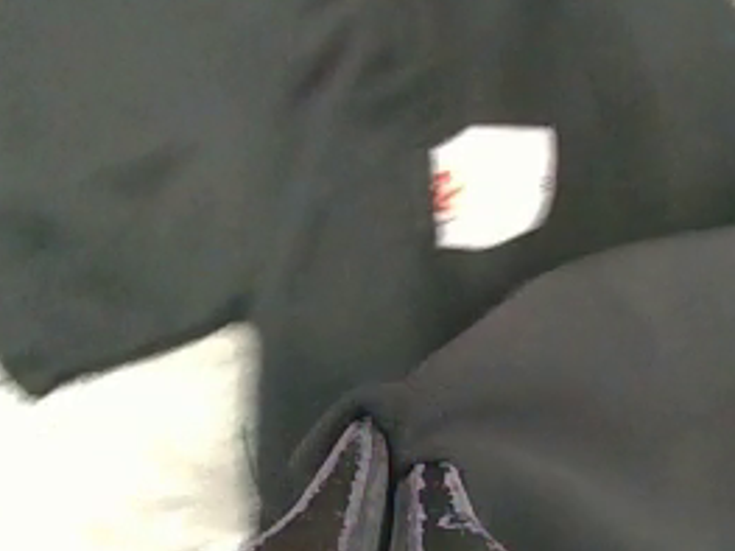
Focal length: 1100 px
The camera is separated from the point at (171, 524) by 12.5 in.
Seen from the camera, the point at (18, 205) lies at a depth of 11.9 in.
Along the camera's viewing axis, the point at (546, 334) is 12.1 in out.
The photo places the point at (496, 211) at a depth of 13.0 in.
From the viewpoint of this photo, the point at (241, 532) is 12.7 in away.
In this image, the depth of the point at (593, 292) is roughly 12.4 in.
